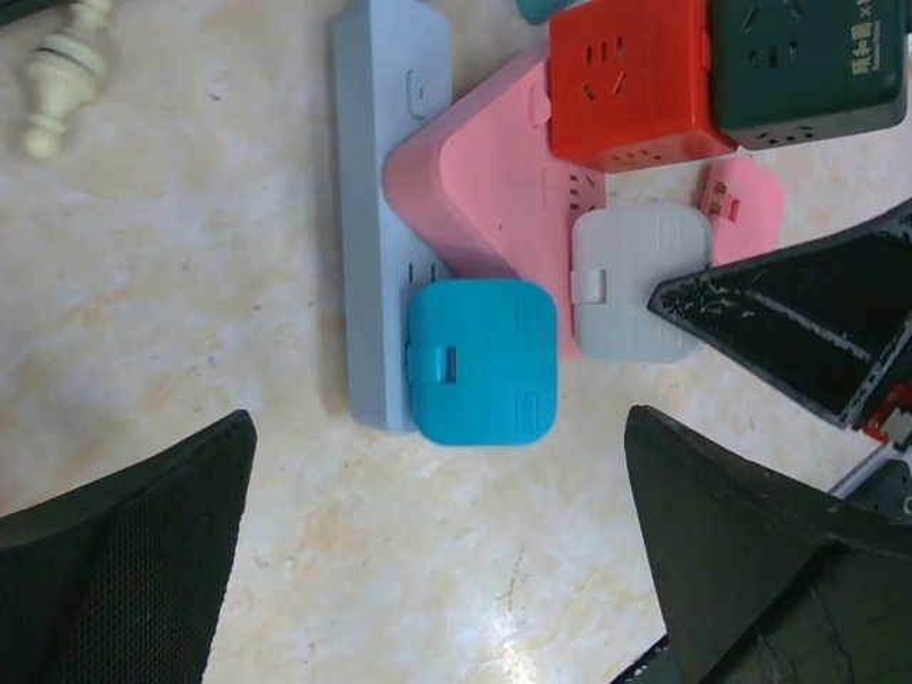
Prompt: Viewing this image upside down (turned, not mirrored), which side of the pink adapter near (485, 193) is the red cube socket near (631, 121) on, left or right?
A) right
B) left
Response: B) left

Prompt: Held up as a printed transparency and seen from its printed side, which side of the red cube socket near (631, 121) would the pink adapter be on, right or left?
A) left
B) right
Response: A) left

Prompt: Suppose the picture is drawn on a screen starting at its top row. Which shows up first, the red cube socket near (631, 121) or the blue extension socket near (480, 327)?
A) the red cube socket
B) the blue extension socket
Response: A) the red cube socket

